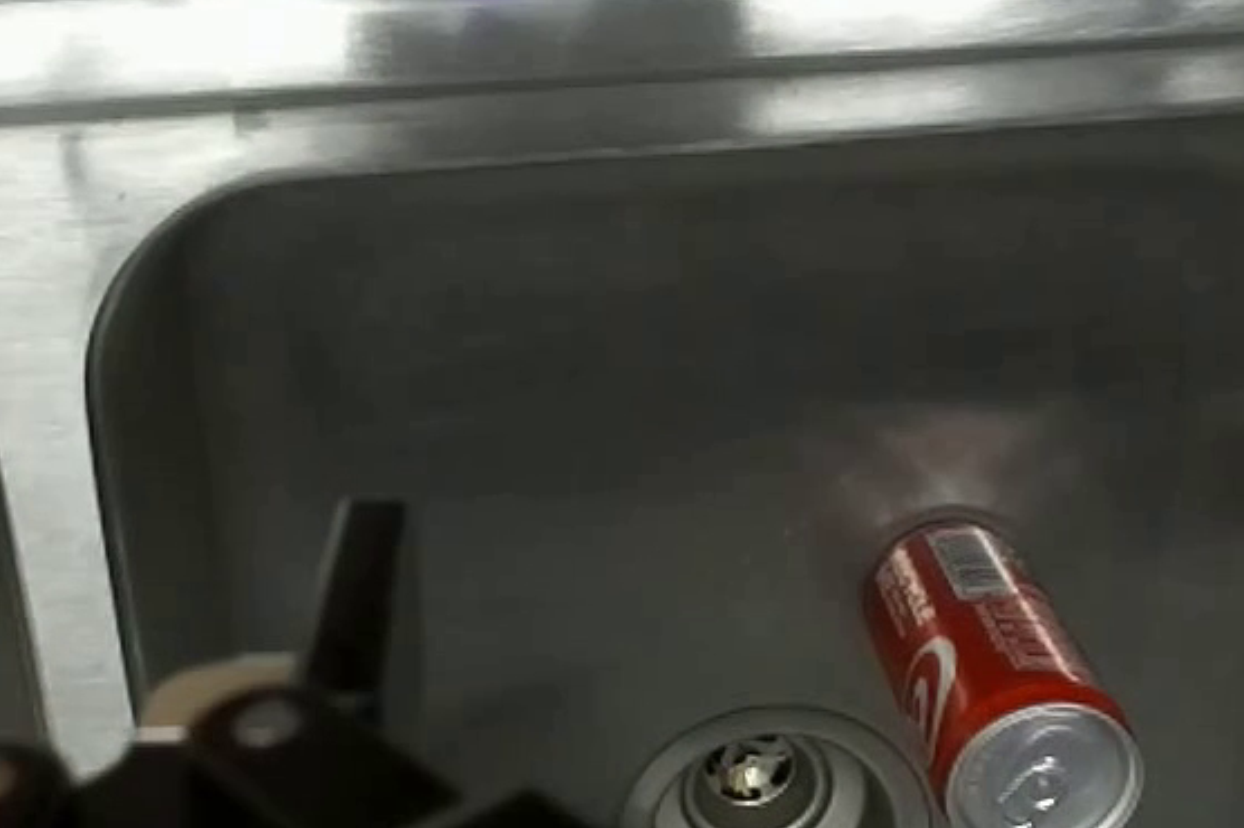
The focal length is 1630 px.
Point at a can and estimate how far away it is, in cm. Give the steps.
Location: (992, 652)
Opposite edges: (917, 734), (1081, 652)
Size in pixels = √((1081 − 917)² + (734 − 652)²) = 183 px
Real size ≈ 5.2 cm
Depth = focal length × real size / size in pixels = 1630 × 5.2 / 183 = 46.3 cm
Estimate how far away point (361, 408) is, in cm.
49.7
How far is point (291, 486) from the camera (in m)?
0.499
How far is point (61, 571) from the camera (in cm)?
37.8
